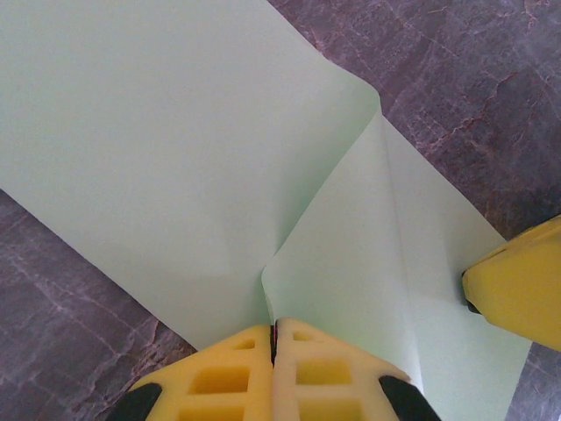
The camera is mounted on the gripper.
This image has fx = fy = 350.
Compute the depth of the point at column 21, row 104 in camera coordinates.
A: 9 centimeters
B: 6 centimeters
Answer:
A: 9 centimeters
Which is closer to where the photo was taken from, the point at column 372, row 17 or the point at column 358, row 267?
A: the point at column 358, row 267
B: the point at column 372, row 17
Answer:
A: the point at column 358, row 267
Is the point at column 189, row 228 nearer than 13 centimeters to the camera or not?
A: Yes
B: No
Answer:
A: Yes
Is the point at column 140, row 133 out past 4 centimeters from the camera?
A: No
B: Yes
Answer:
B: Yes
